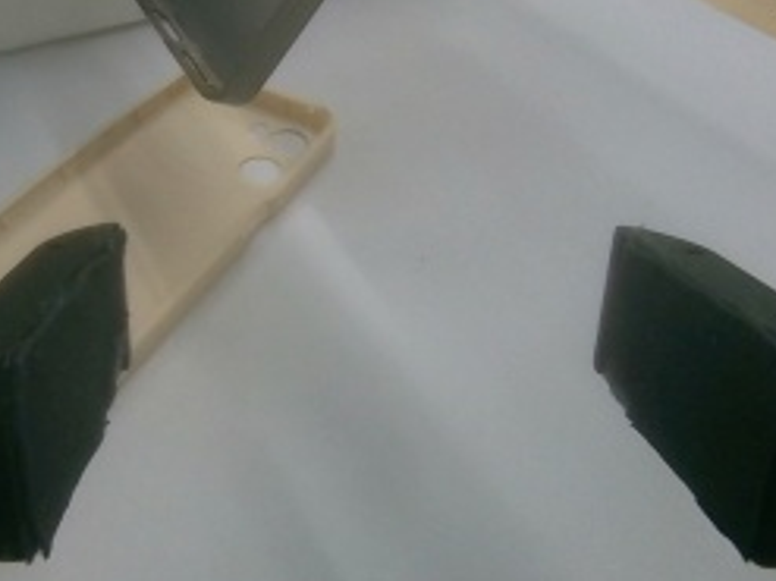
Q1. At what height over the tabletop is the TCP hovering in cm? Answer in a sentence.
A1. I'd estimate 10.2 centimetres.

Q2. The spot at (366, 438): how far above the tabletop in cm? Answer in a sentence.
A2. It's 0.0 centimetres up.

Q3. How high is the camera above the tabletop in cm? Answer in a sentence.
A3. It's 18.7 centimetres up.

